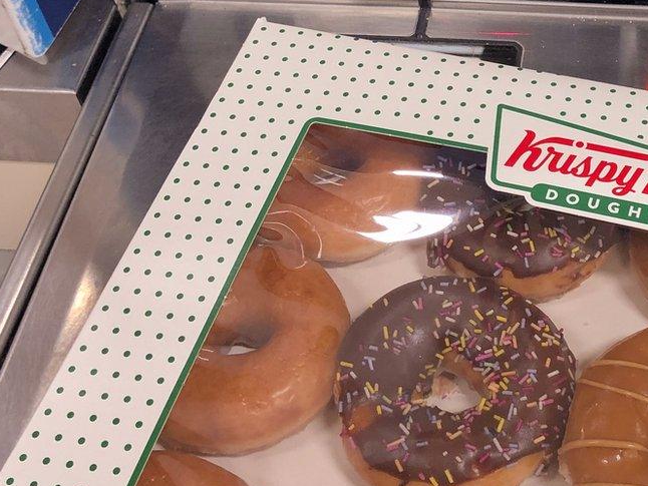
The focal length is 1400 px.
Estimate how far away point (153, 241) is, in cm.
49.1
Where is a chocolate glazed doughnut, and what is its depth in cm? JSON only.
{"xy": [470, 353], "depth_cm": 51.8}
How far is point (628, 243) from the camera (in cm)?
52.1
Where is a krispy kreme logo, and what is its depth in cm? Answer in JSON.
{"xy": [647, 180], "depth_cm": 49.6}
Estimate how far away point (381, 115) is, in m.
0.52
